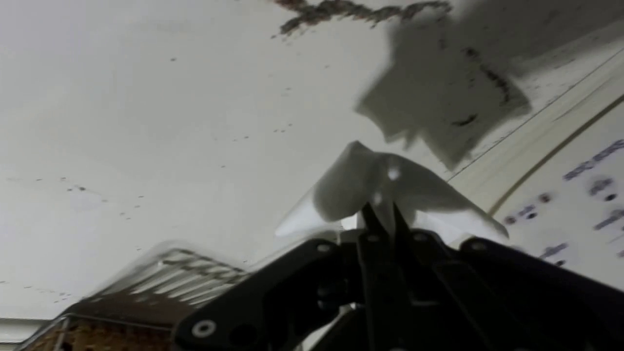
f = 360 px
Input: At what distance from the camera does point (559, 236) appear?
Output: Approximately 26.4 centimeters
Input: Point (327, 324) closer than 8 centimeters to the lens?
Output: No
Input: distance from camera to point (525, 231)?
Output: Approximately 27.4 centimeters
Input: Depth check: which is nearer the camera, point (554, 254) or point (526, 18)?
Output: Point (526, 18)
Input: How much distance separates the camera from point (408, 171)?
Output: Approximately 16.6 centimeters
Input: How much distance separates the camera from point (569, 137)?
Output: Approximately 25.9 centimeters
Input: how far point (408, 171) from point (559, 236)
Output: Approximately 17.5 centimeters
